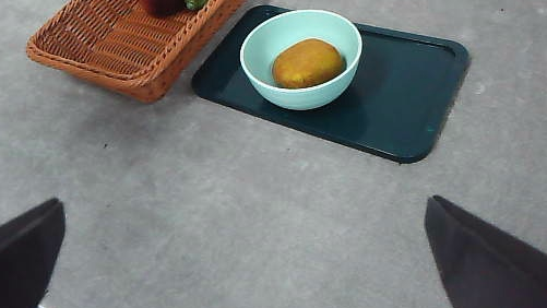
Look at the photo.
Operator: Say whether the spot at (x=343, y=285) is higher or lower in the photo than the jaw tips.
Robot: lower
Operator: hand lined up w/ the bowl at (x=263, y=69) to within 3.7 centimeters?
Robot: no
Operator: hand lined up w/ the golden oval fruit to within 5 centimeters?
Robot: no
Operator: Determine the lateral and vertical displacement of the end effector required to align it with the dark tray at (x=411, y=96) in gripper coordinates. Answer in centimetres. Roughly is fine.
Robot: 16 centimeters right, 11 centimeters down
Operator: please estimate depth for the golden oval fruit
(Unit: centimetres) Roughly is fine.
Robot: 49 centimeters
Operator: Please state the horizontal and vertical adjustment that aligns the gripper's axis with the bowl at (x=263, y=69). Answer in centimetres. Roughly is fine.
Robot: 2 centimeters right, 9 centimeters down
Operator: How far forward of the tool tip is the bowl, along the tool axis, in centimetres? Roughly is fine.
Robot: 38 centimeters
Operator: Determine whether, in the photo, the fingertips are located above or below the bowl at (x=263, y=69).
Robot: below
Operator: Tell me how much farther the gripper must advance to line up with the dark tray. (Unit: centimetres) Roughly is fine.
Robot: 35 centimeters
